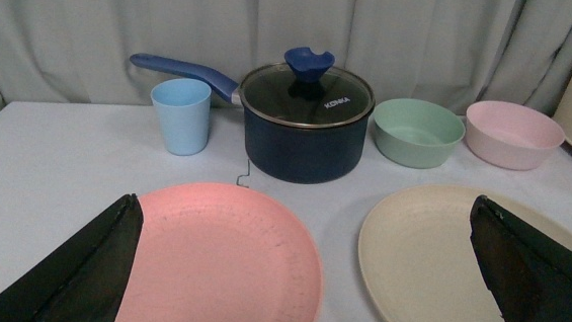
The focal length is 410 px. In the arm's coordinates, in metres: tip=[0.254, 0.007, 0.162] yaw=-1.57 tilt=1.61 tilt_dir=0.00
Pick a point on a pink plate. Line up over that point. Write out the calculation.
Pink plate: pixel (222, 270)
Spot straight below the gripper: below the picture
Error right in the picture ~ -0.036 m
Error up in the picture ~ 0.189 m
Picture right, in the arm's axes = (cos(yaw), sin(yaw)) = (cos(-1.57), sin(-1.57)) = (0.001, -1.000)
Picture up, in the arm's axes = (-sin(yaw), cos(yaw)) = (1.000, 0.001)
Move = error right * picture right + error up * picture up = -0.036 * (0.001, -1.000) + 0.189 * (1.000, 0.001) = (0.189, 0.036) m
New position = tip + move = (0.254, 0.007) + (0.189, 0.036) = (0.443, 0.043) m
Distance to move = sqrt(0.189**2 + 0.036**2) = 0.192 m
Lined up before moving (within 0.02 m)? 0.192 >= 0.02, so no
